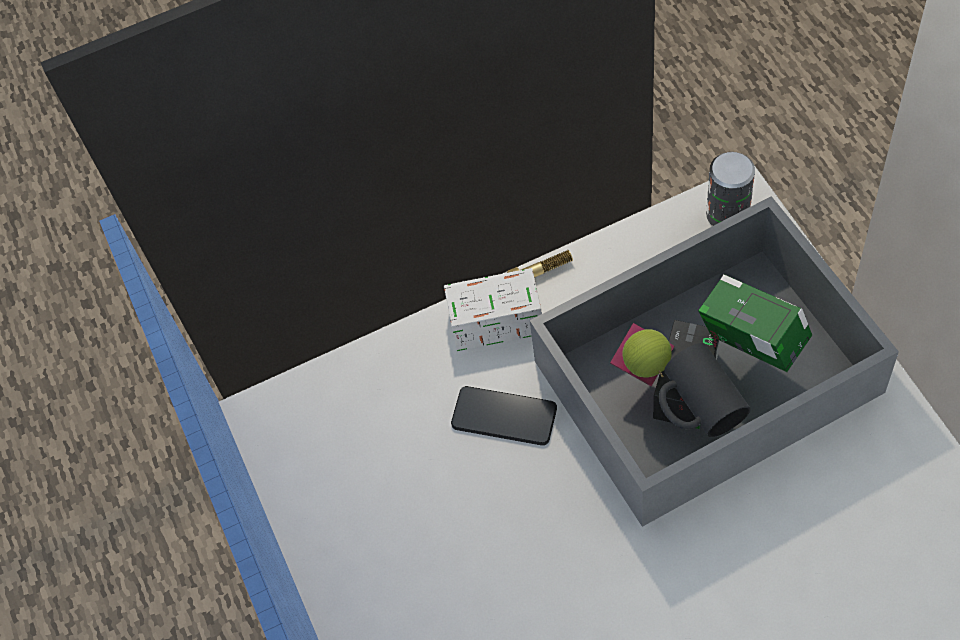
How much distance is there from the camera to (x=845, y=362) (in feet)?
6.64

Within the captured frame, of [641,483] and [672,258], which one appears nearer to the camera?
[641,483]

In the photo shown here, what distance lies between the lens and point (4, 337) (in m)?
3.15

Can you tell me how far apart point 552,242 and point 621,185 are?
178 mm

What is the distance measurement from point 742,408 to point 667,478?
0.505 feet

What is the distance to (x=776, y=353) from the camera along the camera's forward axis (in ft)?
6.14

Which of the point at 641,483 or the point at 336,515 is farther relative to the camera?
the point at 336,515

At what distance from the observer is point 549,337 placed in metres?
1.96

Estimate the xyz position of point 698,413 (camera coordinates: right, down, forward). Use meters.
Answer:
(0.290, 0.124, 1.877)

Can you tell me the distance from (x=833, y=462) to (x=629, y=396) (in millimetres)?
297

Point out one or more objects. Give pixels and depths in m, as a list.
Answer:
- phone (504, 415): 2.026 m
- mug (703, 392): 1.870 m

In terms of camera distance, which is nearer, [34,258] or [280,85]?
[280,85]

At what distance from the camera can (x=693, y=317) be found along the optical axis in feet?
6.84

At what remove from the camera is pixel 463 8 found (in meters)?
2.16

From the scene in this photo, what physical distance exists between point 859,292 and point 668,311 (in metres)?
0.83

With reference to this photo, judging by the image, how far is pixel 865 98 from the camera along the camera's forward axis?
3.26m

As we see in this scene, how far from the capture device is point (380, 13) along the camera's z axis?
208.9cm

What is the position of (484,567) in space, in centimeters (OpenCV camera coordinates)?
(0.6, 33.6, 192.1)
